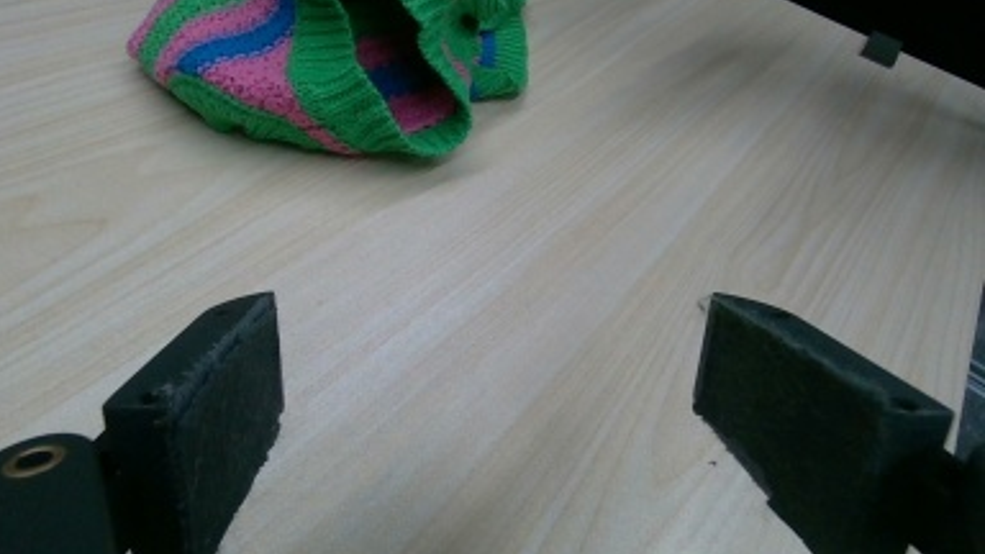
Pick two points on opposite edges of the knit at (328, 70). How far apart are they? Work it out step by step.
Real size ~ 15.9 cm
Edge pixels: (144, 70), (527, 70)
Size in pixels = 527 - 144 = 383 px
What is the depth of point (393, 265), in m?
0.177
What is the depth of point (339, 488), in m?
0.132
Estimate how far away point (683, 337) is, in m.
0.179
